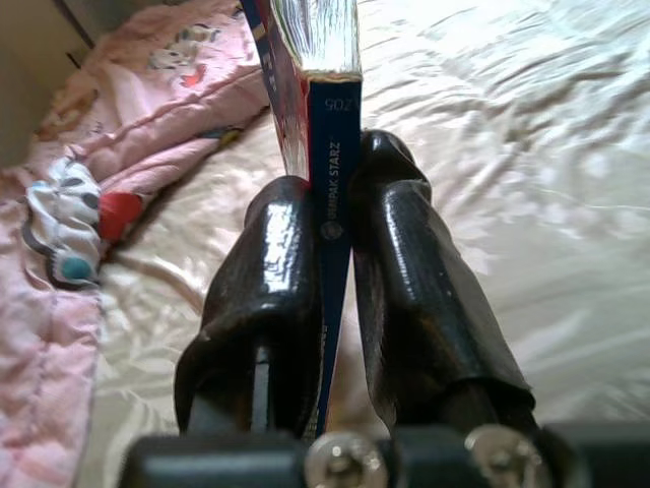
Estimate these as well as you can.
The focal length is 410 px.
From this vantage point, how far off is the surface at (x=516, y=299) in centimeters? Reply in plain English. The distance between the lens and the surface at (x=516, y=299) is 27.6 centimeters.
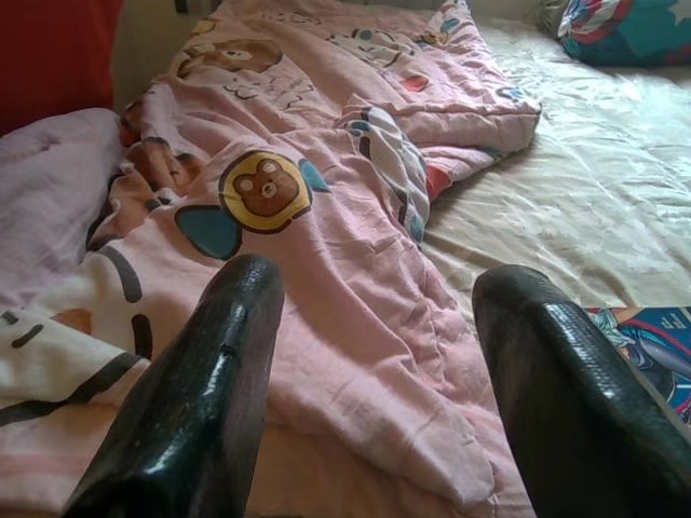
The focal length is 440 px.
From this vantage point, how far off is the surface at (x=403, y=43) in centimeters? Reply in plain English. The distance between the lens and the surface at (x=403, y=43) is 95.5 centimeters.
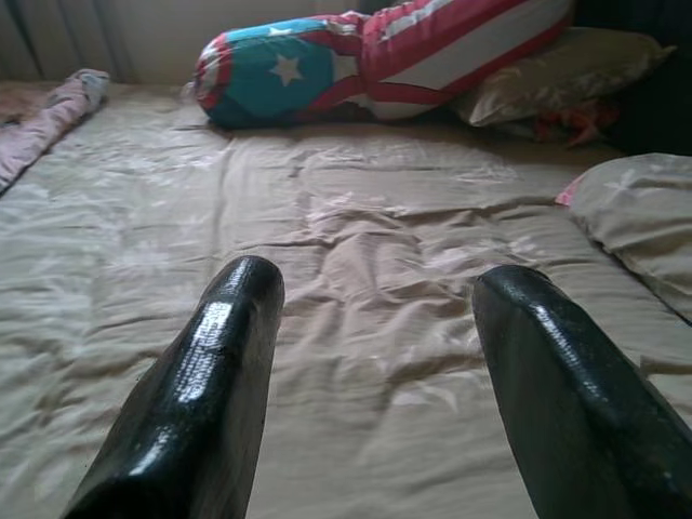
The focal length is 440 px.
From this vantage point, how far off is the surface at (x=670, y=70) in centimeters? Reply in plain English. The distance between the lens and the surface at (x=670, y=70) is 90.5 centimeters.
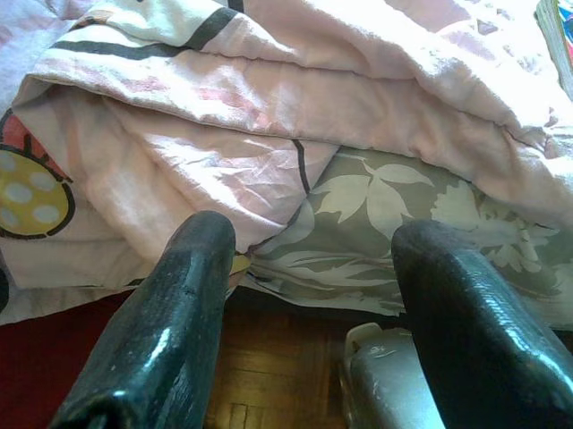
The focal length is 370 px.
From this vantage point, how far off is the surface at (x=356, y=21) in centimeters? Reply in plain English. The distance between the lens and the surface at (x=356, y=21) is 21.5 centimeters.
